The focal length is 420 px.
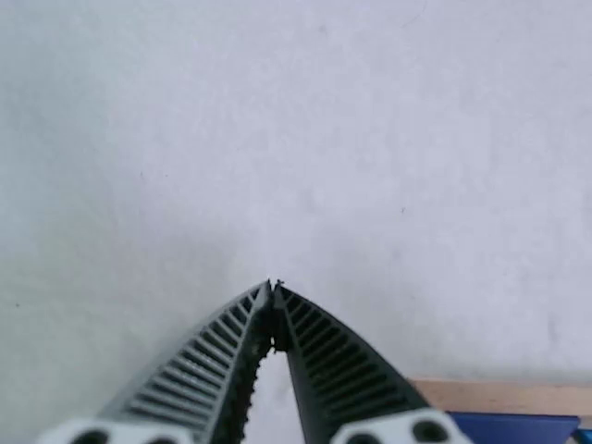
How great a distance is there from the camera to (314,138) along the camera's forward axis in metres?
0.169

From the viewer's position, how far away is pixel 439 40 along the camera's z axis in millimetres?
181

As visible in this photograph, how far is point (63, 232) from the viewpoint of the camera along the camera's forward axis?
0.157 metres

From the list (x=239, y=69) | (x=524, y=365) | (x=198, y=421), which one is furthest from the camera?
(x=239, y=69)

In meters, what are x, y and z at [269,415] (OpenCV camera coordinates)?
(-0.009, 0.067, 0.146)

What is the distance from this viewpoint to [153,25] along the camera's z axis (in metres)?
0.177

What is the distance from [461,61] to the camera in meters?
0.179

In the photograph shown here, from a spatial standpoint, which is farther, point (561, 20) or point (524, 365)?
point (561, 20)

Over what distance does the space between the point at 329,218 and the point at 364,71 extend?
0.065m

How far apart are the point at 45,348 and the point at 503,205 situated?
17.9 cm

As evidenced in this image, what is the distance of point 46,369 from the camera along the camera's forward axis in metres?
0.147

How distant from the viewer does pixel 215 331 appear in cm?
10.9

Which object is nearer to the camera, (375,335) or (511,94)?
(375,335)

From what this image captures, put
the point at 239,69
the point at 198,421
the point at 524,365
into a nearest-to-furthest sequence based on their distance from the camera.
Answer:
the point at 198,421 < the point at 524,365 < the point at 239,69

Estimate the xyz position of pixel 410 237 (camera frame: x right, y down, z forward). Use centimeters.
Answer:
(4.4, 0.5, 16.1)

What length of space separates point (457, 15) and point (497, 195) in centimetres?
8.2

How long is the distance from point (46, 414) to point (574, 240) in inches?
8.04

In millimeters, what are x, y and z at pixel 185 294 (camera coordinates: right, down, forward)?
(-41, 26, 154)

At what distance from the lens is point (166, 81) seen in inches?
6.75

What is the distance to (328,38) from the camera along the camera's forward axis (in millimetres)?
179

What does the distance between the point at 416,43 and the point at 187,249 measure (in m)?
0.129

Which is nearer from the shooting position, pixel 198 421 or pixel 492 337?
pixel 198 421

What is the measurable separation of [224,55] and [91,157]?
68 mm
